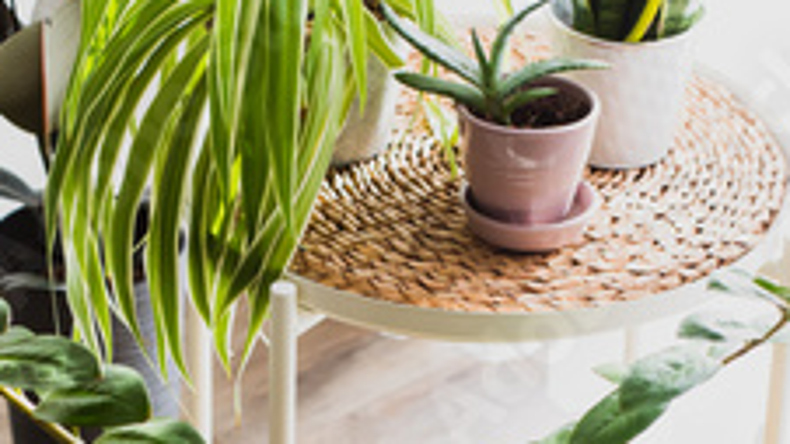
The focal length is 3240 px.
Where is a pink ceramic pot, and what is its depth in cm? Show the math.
Pixel: (529, 162)
Endpoints: (473, 204), (599, 106)
Apparent span = √((599 - 473)² + (204 - 106)²) = 160 px
Physical span ≈ 11.6 cm
Depth = focal length · physical span / apparent span = 3240 · 11.6 / 160 = 234.9 cm
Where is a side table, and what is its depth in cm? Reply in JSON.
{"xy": [505, 295], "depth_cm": 233.7}
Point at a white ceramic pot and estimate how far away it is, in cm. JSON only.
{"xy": [630, 89], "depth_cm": 244.4}
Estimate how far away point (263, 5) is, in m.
2.128
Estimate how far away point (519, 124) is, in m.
2.397
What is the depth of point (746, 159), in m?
2.513
